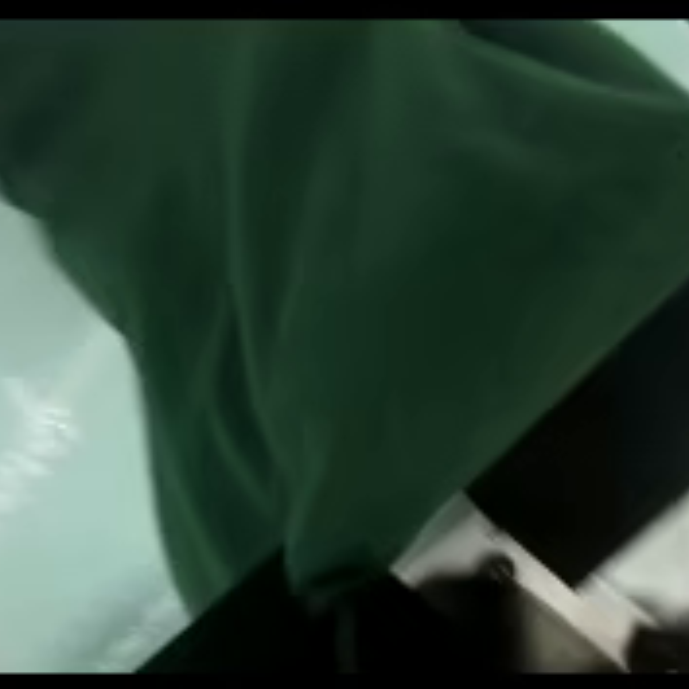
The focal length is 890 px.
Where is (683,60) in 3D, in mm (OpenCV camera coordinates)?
(137, -115, 376)

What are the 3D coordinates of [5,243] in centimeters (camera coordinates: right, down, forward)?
(-16.5, -4.9, 43.3)

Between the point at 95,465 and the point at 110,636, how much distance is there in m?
0.110

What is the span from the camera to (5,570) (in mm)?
489

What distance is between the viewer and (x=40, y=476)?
0.468 m

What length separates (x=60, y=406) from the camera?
1.489 feet

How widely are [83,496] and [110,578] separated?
2.04 inches

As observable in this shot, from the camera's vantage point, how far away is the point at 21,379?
1.481 feet

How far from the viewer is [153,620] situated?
492 millimetres

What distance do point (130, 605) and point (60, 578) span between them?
1.65 inches

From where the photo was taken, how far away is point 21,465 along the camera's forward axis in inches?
18.37

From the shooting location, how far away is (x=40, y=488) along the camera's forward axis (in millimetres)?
470

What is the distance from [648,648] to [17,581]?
34.5cm

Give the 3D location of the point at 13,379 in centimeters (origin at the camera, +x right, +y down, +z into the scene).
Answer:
(-17.0, 1.8, 45.2)

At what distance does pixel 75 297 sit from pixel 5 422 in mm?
81

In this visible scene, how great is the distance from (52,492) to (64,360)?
7.7 centimetres

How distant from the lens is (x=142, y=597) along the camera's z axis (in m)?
0.487

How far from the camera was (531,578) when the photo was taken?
0.457m
